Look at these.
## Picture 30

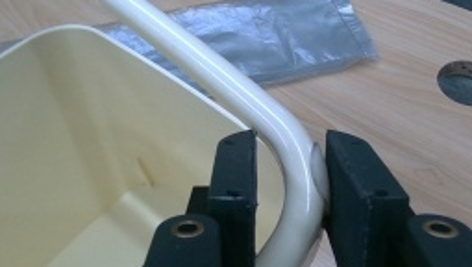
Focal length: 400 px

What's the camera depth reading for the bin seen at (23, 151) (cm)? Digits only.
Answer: 22.5
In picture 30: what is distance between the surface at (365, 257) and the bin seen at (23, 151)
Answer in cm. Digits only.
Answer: 20.6
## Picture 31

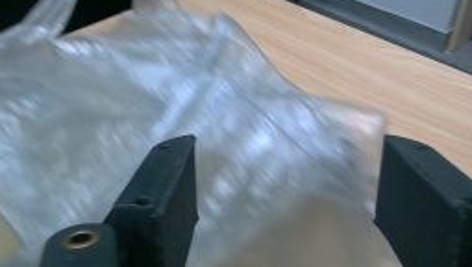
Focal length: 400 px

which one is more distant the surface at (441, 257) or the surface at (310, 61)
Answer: surface at (310, 61)
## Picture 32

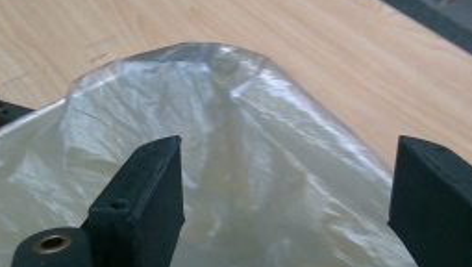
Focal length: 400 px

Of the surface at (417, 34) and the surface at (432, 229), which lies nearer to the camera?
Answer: surface at (432, 229)
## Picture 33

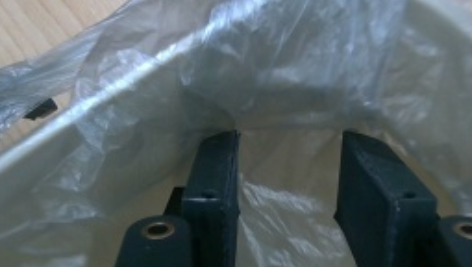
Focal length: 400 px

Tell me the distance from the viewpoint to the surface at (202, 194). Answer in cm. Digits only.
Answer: 7.7
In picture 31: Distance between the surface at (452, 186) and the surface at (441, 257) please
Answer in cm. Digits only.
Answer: 1.3
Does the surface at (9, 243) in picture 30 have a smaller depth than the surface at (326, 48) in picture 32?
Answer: Yes
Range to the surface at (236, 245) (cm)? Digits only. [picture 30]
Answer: 7.6
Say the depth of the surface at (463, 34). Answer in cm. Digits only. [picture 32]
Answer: 134.0
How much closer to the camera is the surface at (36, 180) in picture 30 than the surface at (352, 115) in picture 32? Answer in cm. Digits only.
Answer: 12.4
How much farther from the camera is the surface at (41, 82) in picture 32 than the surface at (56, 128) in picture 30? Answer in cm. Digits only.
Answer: 14.5
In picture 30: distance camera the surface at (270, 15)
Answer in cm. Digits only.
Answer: 38.0
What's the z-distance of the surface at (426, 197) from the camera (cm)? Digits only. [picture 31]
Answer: 7.6
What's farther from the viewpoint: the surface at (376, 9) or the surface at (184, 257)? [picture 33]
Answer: surface at (376, 9)
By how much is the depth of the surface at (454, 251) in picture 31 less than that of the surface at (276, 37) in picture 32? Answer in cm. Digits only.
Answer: 35.5
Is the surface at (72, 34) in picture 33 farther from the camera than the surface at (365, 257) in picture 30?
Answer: Yes
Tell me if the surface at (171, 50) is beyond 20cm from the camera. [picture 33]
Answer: No
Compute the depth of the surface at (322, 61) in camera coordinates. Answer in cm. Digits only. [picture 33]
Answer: 11.0
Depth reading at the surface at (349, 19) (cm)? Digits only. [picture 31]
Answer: 171.6
